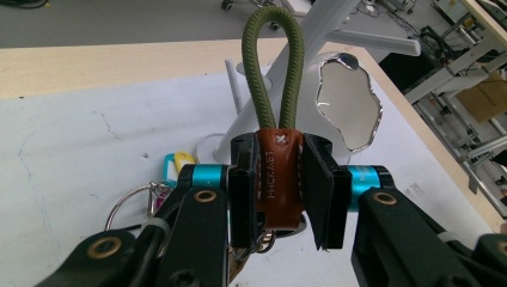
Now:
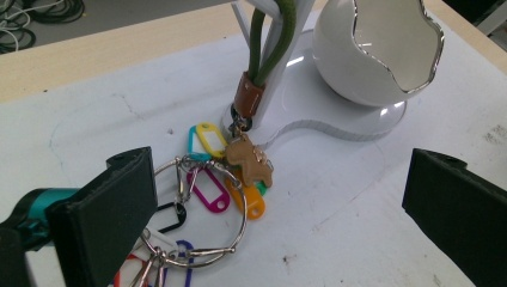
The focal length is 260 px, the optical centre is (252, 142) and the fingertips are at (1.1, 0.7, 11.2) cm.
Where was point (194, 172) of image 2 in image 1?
[165, 197]
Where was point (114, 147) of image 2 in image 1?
[87, 164]
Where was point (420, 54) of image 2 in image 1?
[364, 120]
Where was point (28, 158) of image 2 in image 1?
out of view
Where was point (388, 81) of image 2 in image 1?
[338, 140]
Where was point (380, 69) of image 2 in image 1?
[333, 130]
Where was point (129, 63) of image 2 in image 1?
[111, 82]
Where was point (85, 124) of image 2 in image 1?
[60, 138]
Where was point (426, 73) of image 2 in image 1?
[367, 137]
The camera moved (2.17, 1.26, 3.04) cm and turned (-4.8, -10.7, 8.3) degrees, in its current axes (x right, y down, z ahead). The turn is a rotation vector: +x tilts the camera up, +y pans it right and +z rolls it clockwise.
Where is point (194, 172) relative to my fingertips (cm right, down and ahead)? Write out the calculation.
Same point in image 1: (165, 197)
Lens distortion: small
With the camera's turn undone = (165, 197) rotated by (4.8, 10.7, -8.3) degrees = (224, 181)
Shift in x = 224 - 194 = 30 px
Pixels from centre = 224 - 252 = -28 px
Depth = (focal length * move right - pixels from centre * move ahead) / shift = (260 * 2.17 - (-28) * 3.04) / 30 = (564.2 - (-85.12)) / 30 = 649.32 / 30 = 21.6 cm
Right of the camera = (x - centre x) * depth / focal length = (194 - 252) * 21.6 / 260 = -4.8 cm
Down from the camera = (y - centre y) * depth / focal length = (172 - 142) * 21.6 / 260 = 2.5 cm
Offset = (right, down, depth) - fingertips = (-4.8, 2.5, 21.6) - (1.1, 0.7, 11.2) = (-5.9, 1.8, 10.4) cm
Between the fingers? no
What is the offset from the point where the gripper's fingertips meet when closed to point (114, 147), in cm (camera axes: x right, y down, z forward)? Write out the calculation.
Same point in image 1: (87, 164)
Lens distortion: small
With the camera's turn undone = (87, 164) rotated by (4.8, 10.7, -8.3) degrees = (152, 159)
Shift in x = 152 - 114 = 38 px
Pixels from centre = 152 - 252 = -100 px
Depth = (focal length * move right - pixels from centre * move ahead) / shift = (260 * 2.17 - (-100) * 3.04) / 38 = (564.2 - (-304)) / 38 = 868.2 / 38 = 22.8 cm
Right of the camera = (x - centre x) * depth / focal length = (114 - 252) * 22.8 / 260 = -12.1 cm
Down from the camera = (y - centre y) * depth / focal length = (147 - 142) * 22.8 / 260 = 0.4 cm
Offset = (right, down, depth) - fingertips = (-12.1, 0.4, 22.8) - (1.1, 0.7, 11.2) = (-13.2, -0.3, 11.6) cm
Between the fingers? no
